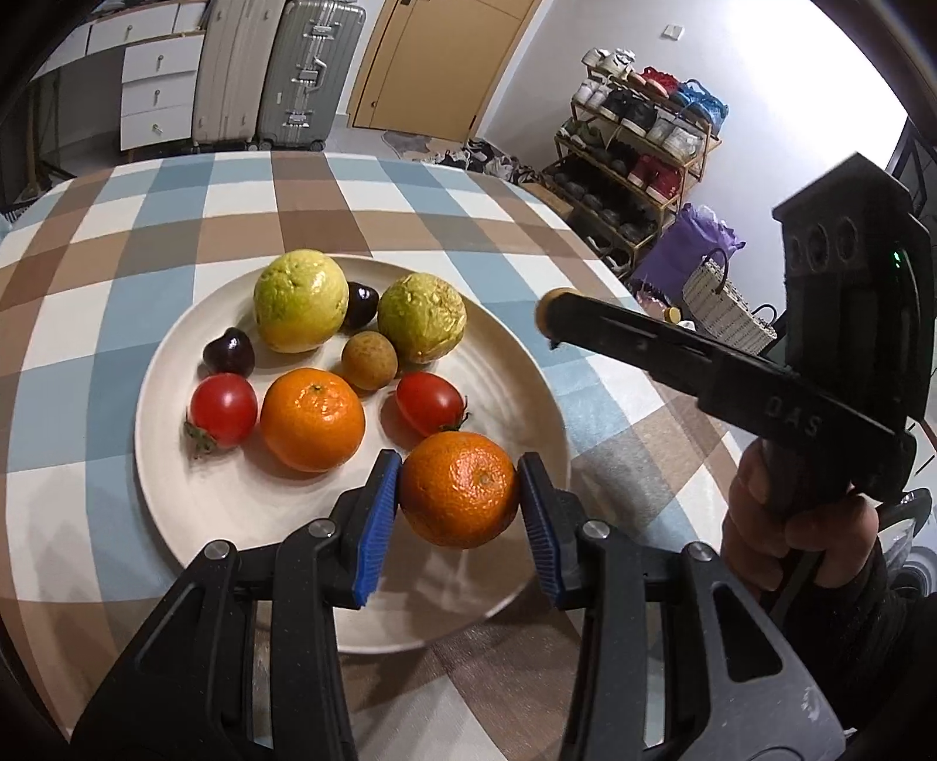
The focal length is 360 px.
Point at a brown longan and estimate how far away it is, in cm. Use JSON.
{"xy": [368, 359], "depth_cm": 15.7}
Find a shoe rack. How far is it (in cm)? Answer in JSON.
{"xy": [638, 153], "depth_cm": 123.6}
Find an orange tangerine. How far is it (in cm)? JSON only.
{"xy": [313, 419], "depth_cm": 11.8}
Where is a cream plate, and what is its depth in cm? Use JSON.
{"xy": [503, 374], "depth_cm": 20.1}
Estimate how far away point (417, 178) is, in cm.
36.6
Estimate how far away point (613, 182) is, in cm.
141.6
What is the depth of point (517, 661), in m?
0.115
